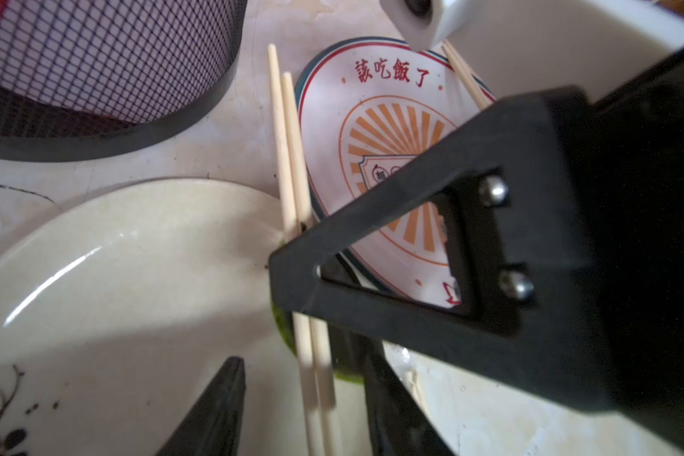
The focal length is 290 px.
Looking at this frame, how far are the fingertips from the cream plate at x=103, y=274 (cm)? Use a full sentence.
=> The Euclidean distance from the gripper fingertips to the cream plate at x=103, y=274 is 8.5 centimetres.
Tool tip moves 7 centimetres along its heading. Still short of the teal-rimmed plate at x=389, y=132 afterwards?
=> Yes
what in-plane offset gets the end effector aligned with the teal-rimmed plate at x=389, y=132 in the wrist cam view
Measure in cm. Use a full sentence.
=> The horizontal and vertical correction to target the teal-rimmed plate at x=389, y=132 is 6.1 centimetres right and 4.2 centimetres up.
